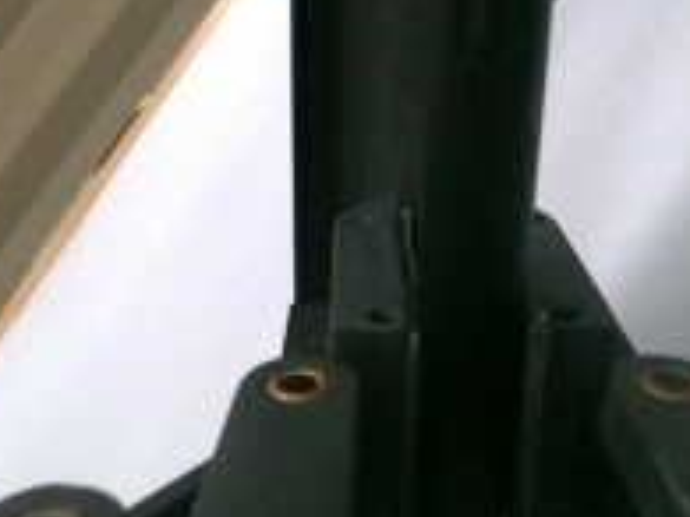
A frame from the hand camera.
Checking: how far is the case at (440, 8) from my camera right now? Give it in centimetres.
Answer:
about 6.8 cm
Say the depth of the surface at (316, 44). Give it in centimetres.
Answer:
about 10.8 cm
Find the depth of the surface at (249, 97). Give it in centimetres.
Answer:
about 37.2 cm
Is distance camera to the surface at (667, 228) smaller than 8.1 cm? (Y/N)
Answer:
N
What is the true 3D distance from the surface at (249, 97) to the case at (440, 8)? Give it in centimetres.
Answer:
about 31.5 cm
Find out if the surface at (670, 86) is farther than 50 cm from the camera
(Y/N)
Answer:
N
